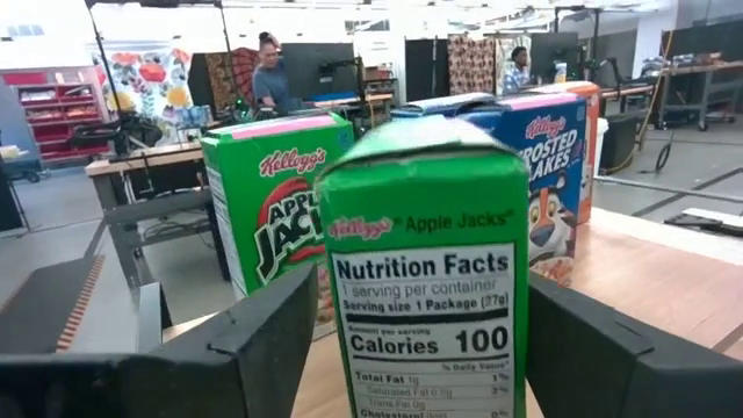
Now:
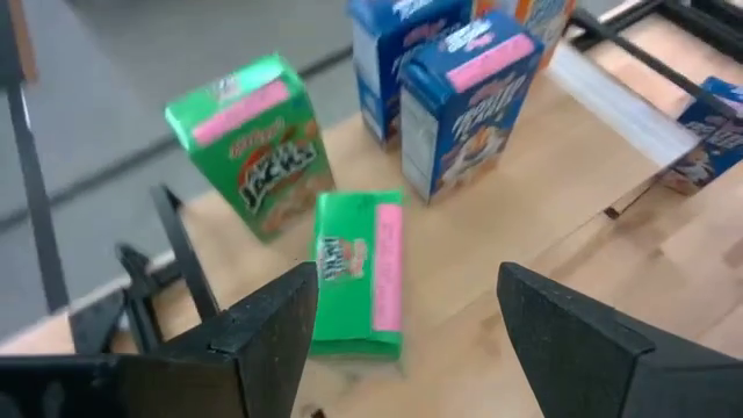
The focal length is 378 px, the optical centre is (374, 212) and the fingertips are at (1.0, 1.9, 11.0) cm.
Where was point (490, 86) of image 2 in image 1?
[544, 121]
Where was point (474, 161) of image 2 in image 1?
[543, 251]
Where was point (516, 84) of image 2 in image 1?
[568, 138]
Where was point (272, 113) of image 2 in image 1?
[316, 136]
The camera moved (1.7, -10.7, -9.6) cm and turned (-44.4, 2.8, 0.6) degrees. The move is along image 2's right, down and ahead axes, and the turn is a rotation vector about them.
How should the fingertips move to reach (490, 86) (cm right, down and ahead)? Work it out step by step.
Match in image 1: (544, 121)
Lens distortion: small
Without the rotation = (544, 121) rotated by (44.4, -2.8, -0.6) degrees = (645, -381)
Disparity in y = -381 - 86 = -467 px
Pixels from centre = -381 - 212 = -593 px
Depth = (focal length × move down - pixels from centre × move ahead) / disparity = (378 × (-10.7) - (-593) × (-9.6)) / (-467) = (-4044.6 - 5692.8) / (-467) = -9737.4 / (-467) = 20.9 cm
Right of the camera = (x - centre x) × depth / focal length = (490 - 374) × 20.9 / 378 = 6.4 cm
Down from the camera = (y - centre y) × depth / focal length = (86 - 212) × 20.9 / 378 = -7.0 cm
From the fingertips = (right, down, depth) - fingertips = (6.4, -7.0, 20.9) - (1.0, 1.9, 11.0) = (5.4, -8.9, 9.9) cm
Would closing now pinch that exact spot? no
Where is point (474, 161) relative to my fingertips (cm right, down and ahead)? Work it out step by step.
Match in image 1: (543, 251)
Lens distortion: small
Without the rotation = (543, 251) rotated by (44.4, -2.8, -0.6) degrees = (561, -88)
Disparity in y = -88 - 161 = -249 px
Pixels from centre = -88 - 212 = -300 px
Depth = (focal length × move down - pixels from centre × move ahead) / disparity = (378 × (-10.7) - (-300) × (-9.6)) / (-249) = (-4044.6 - 2880) / (-249) = -6924.6 / (-249) = 27.8 cm
Right of the camera = (x - centre x) × depth / focal length = (474 - 374) × 27.8 / 378 = 7.4 cm
Down from the camera = (y - centre y) × depth / focal length = (161 - 212) × 27.8 / 378 = -3.8 cm
From the fingertips = (right, down, depth) - fingertips = (7.4, -3.8, 27.8) - (1.0, 1.9, 11.0) = (6.4, -5.7, 16.8) cm
Would closing now pinch that exact spot? no
